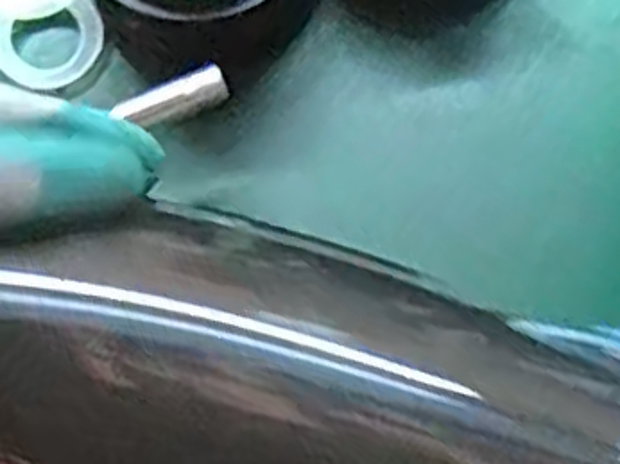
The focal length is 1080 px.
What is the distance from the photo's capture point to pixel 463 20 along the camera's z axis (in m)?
0.585

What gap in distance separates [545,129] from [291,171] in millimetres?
138

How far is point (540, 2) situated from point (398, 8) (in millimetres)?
77

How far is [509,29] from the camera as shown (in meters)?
0.585

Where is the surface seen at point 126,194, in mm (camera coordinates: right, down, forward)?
(-40, -8, 234)

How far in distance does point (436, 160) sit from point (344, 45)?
0.258ft

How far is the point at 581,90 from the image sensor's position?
58.3 cm

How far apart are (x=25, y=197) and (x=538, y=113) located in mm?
407

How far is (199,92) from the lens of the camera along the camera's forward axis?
0.504 meters

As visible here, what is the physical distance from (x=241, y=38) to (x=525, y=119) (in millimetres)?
158

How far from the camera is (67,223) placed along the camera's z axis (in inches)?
9.01

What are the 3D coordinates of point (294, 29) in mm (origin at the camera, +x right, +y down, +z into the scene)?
(-8, -110, 578)

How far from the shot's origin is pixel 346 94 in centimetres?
57.6

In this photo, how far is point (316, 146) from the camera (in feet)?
1.869

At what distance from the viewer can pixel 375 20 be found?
581mm

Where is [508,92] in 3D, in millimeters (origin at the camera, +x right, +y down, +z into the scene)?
(106, -75, 581)

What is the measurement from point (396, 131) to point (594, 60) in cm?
11.4

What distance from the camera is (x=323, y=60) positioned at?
57.7 centimetres
